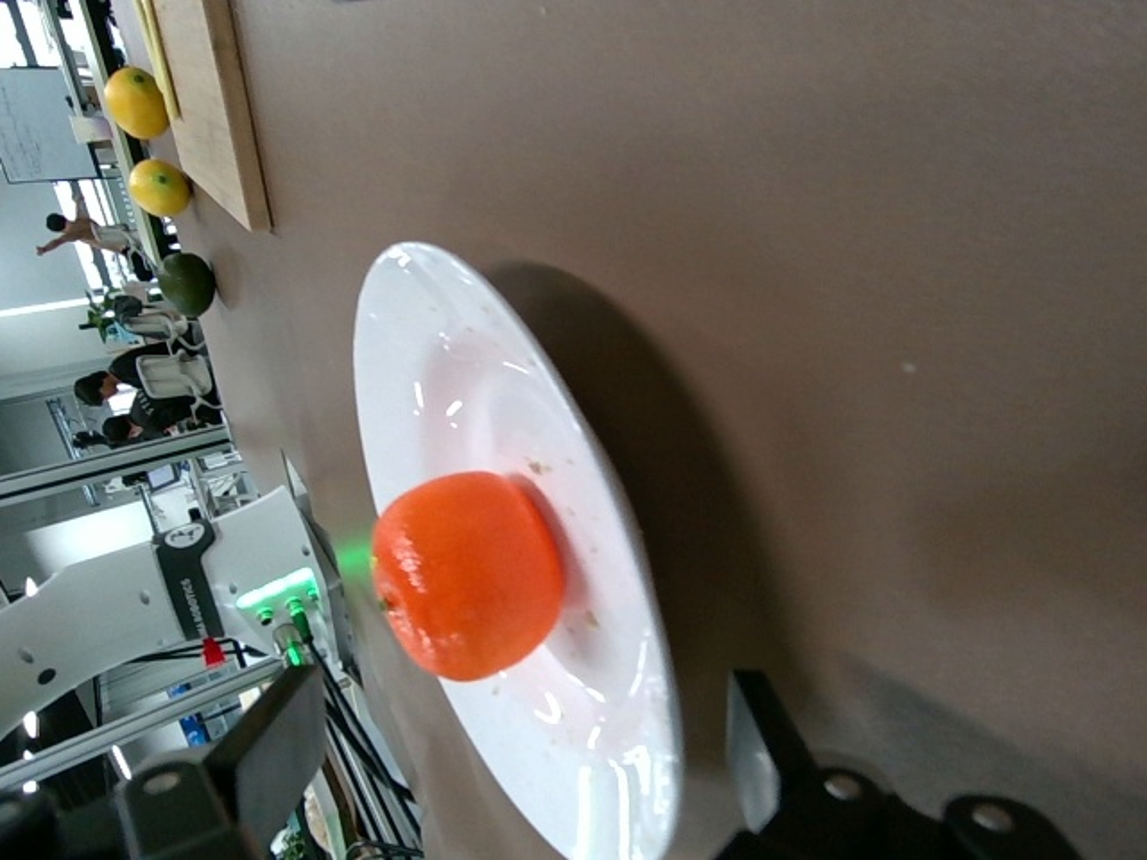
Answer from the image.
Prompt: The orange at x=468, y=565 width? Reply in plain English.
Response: The orange at x=468, y=565 is roughly 0.054 m across.

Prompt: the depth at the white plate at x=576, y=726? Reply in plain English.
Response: The camera is separated from the white plate at x=576, y=726 by 0.228 m.

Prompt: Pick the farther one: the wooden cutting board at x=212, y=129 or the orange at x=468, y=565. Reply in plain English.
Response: Out of the wooden cutting board at x=212, y=129 and the orange at x=468, y=565, the one further from the camera is the wooden cutting board.

